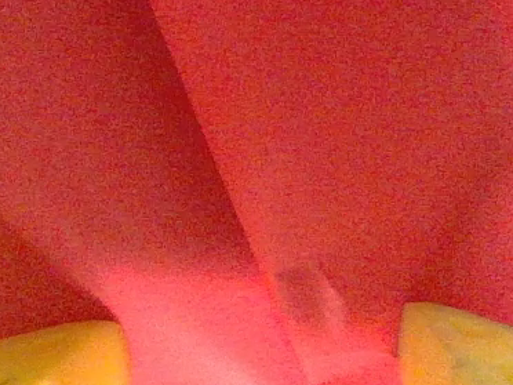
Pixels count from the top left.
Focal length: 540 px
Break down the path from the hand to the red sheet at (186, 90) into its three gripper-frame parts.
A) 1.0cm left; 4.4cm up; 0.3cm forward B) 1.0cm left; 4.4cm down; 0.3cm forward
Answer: A) 1.0cm left; 4.4cm up; 0.3cm forward
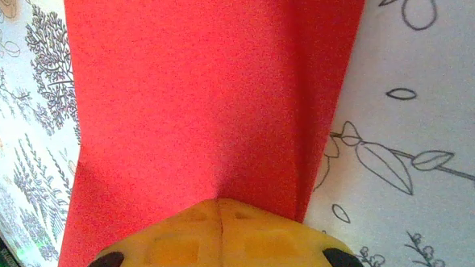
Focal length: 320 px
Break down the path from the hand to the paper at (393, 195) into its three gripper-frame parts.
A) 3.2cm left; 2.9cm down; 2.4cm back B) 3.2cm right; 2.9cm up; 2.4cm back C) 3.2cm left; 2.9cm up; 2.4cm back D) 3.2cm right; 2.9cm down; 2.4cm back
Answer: B) 3.2cm right; 2.9cm up; 2.4cm back
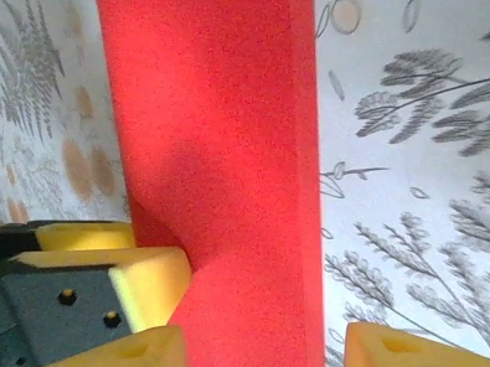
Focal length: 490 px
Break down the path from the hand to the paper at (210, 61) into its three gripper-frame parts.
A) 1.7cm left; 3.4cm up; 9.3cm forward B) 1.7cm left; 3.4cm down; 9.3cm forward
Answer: A) 1.7cm left; 3.4cm up; 9.3cm forward
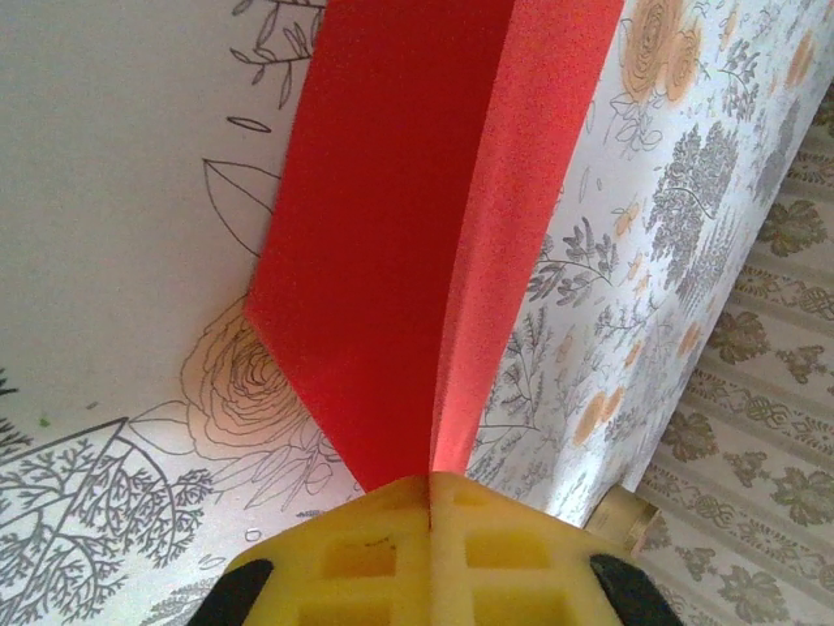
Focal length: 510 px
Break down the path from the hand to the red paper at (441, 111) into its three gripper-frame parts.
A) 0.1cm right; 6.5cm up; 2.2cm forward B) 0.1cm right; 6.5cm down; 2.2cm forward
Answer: A) 0.1cm right; 6.5cm up; 2.2cm forward
